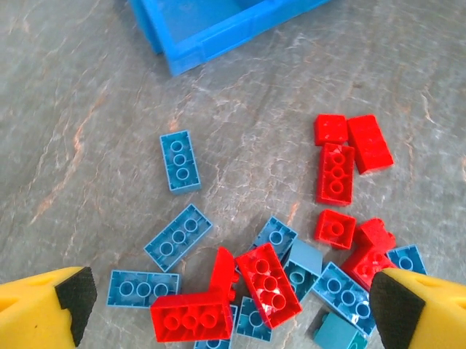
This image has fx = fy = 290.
the blue brick at (177, 239) physical width: 3 centimeters
the blue brick at (177, 239) long side: 6 centimeters
the teal-blue lego at (337, 334) distance from the blue bin at (202, 41): 32 centimeters
